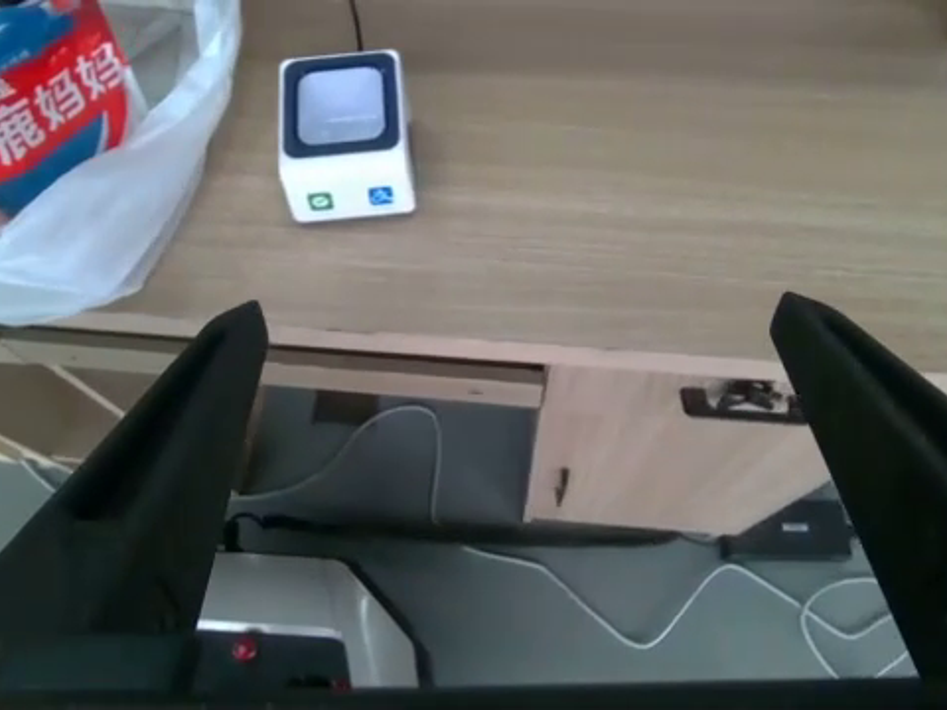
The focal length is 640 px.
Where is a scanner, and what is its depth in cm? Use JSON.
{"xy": [350, 194], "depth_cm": 45.9}
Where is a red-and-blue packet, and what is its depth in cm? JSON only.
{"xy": [10, 119], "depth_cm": 40.1}
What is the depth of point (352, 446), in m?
1.092
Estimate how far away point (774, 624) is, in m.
1.054
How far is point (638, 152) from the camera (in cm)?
49.8
